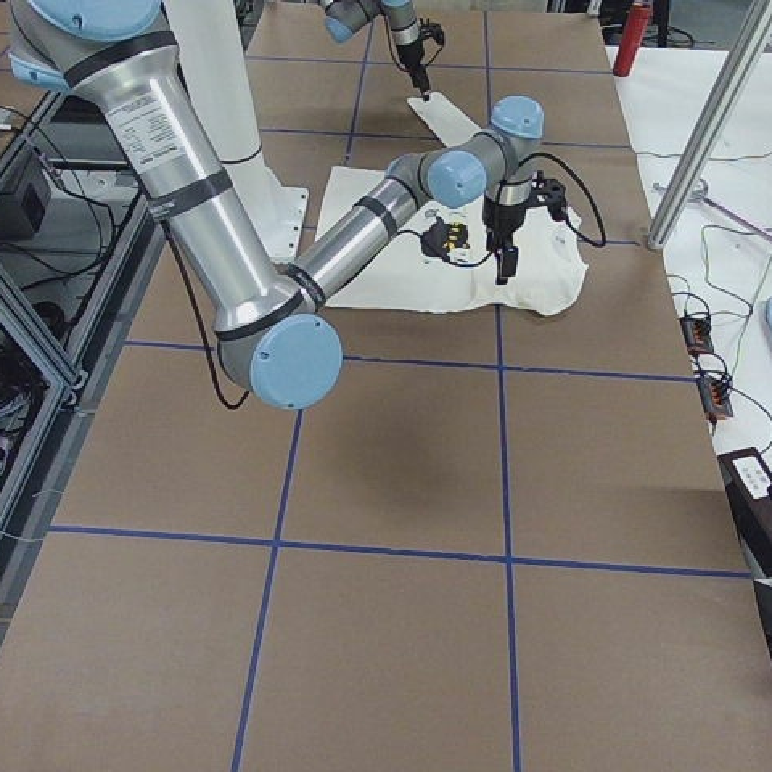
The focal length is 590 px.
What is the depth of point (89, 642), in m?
0.93
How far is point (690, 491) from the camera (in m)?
1.07
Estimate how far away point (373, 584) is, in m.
0.98
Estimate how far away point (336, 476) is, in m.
1.09
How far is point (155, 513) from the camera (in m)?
1.05
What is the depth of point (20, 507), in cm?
190.9
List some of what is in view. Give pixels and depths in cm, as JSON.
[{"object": "black box under rack", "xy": [16, 213], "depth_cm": 241.1}, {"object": "red cylinder bottle", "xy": [637, 24], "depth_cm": 196.1}, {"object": "reacher grabber stick", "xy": [702, 193], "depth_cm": 169.3}, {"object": "grey aluminium frame post", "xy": [708, 139], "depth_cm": 118.6}]
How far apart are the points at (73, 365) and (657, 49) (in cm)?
241.7
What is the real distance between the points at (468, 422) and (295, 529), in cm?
38.5
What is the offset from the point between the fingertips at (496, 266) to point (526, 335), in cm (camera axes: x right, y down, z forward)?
9.4, 12.0, 15.7
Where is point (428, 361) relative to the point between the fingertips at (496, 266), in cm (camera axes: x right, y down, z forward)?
-12.1, 17.7, 11.5
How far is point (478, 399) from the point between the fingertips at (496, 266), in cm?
26.5
